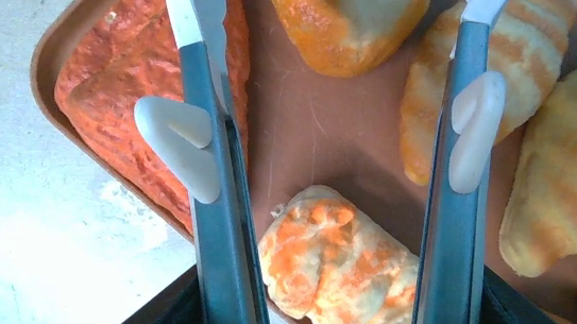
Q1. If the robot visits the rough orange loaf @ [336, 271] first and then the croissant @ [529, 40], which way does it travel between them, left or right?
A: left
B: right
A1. B

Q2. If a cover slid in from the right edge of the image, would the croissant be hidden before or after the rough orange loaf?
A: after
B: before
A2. B

